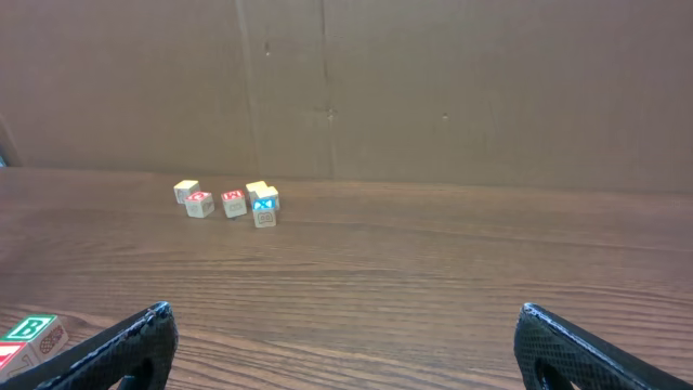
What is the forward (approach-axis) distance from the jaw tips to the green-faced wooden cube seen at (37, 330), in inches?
6.1 inches
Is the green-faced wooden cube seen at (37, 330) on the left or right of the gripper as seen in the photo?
left
